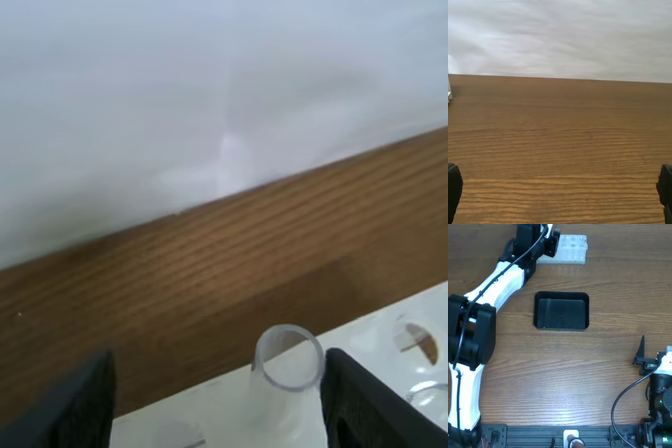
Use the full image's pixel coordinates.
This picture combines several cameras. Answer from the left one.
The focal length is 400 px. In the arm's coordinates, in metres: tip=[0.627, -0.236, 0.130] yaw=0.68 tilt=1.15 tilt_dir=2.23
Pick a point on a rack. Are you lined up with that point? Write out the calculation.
Rack: at (447, 356)
Going straight down, the gripper lands at: (217, 412)
Error right in the image ≈ 0.077 m
Error up in the image ≈ 0.022 m
Image right, in the arm's axes = (cos(yaw), sin(yaw)) = (cos(0.68), sin(0.68)) = (0.778, 0.629)
Image up, in the arm's axes = (-sin(yaw), cos(yaw)) = (-0.629, 0.778)
Move = error right × image right + error up × image up = 0.077 × (0.778, 0.629) + 0.022 × (-0.629, 0.778) = (0.046, 0.066) m
New position = tip + move = (0.627, -0.236) + (0.046, 0.066) = (0.673, -0.170) m
Length of the move = √(0.046² + 0.066²) = 0.080 m
Lined up (within 0.02 m)? 0.080 ≥ 0.02, so no
